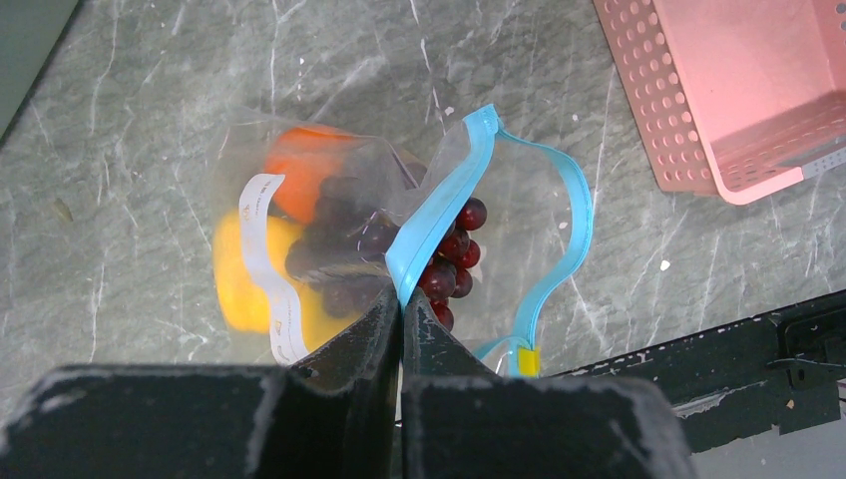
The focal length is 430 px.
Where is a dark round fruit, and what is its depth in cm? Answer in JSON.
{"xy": [471, 219], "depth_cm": 27.4}
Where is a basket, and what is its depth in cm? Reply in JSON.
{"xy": [732, 65], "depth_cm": 38.4}
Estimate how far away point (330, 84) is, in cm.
35.6
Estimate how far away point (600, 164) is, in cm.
38.3
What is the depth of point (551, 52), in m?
0.370
